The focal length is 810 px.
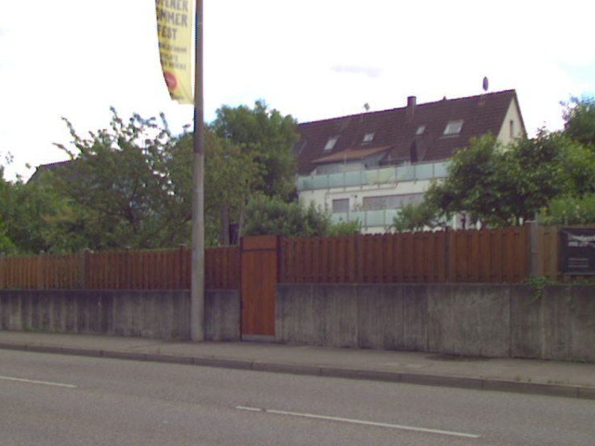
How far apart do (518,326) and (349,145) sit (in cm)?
4396

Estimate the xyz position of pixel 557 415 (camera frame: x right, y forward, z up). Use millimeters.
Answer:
(2624, 8439, -1914)

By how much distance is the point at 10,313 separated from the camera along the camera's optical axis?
72.2 ft

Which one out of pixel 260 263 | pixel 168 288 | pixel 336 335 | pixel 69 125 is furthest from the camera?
pixel 69 125

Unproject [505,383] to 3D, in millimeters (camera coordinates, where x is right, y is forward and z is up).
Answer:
(2666, 10678, -2022)

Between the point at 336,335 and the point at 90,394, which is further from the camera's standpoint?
the point at 336,335

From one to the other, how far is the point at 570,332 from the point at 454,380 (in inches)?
118

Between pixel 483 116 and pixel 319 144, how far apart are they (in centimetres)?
1209

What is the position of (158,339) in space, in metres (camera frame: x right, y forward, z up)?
(-3.22, 18.35, -2.60)

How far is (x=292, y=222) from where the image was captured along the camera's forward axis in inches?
868

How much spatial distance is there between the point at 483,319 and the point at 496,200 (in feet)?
25.2

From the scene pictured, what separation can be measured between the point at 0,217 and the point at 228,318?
801 inches

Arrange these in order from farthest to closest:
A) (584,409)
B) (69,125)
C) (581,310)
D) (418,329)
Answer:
(69,125) → (418,329) → (581,310) → (584,409)

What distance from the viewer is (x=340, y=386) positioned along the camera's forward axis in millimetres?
11093

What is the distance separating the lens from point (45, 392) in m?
10.4

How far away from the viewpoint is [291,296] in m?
16.3

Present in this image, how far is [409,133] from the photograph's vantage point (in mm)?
54701

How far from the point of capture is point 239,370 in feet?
43.1

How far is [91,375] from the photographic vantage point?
12.5 m

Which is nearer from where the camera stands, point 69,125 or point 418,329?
point 418,329

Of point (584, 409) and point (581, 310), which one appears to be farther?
point (581, 310)

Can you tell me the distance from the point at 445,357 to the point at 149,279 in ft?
25.9

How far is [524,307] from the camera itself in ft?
44.5
